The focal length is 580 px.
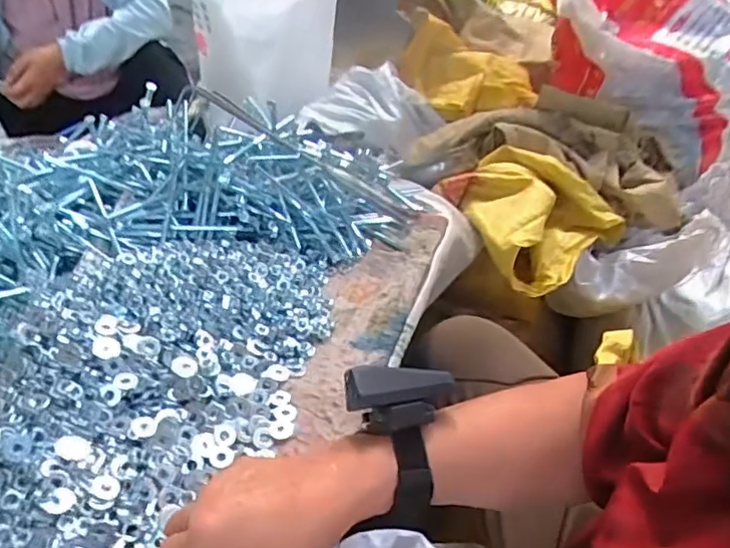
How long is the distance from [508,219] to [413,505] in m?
0.482

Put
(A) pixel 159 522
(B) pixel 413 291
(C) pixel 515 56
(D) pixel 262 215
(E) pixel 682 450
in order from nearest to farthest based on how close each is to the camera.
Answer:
(E) pixel 682 450 → (A) pixel 159 522 → (B) pixel 413 291 → (D) pixel 262 215 → (C) pixel 515 56

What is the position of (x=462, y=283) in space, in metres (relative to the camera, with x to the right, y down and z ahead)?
(0.147, 0.014, 0.879)

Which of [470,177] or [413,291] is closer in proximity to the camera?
[413,291]

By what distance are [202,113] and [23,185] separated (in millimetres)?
229

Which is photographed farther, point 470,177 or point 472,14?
point 472,14

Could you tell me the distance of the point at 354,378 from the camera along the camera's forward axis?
37.6cm

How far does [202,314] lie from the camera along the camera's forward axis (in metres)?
0.547

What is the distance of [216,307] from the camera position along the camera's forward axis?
55.9cm

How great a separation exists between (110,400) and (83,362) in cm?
4.0

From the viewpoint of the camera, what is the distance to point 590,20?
94.0 centimetres

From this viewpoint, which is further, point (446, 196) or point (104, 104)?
point (104, 104)

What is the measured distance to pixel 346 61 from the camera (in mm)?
1480

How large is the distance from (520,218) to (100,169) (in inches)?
20.38

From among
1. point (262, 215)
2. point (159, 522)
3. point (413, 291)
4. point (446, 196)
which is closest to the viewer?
point (159, 522)

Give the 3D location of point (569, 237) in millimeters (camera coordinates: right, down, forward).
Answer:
(293, -53, 837)

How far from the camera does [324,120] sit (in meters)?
1.179

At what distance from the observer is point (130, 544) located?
41.3cm

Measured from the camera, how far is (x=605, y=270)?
2.779ft

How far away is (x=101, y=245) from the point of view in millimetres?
624

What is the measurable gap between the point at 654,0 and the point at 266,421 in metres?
1.090

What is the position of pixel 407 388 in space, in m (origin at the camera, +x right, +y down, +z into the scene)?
(0.028, 0.075, 0.382)

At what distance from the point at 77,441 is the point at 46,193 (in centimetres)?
36.9
